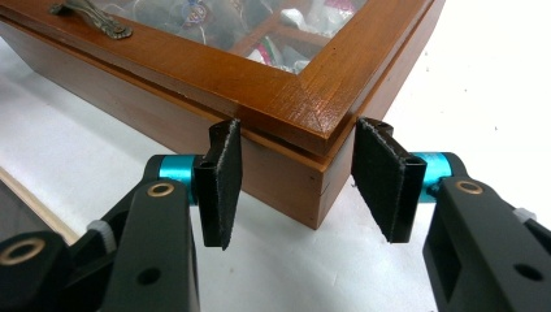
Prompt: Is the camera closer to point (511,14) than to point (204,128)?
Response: no

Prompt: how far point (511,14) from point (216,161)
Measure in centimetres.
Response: approx 28.0 cm

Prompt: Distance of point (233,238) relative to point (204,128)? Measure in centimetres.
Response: Somewhere around 5.5 cm.

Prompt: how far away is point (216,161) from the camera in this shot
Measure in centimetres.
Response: 7.2 cm from the camera.

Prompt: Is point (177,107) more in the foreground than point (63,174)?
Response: yes

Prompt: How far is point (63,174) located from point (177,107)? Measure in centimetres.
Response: approx 10.0 cm

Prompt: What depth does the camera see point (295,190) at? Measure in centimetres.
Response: 11.1 cm.

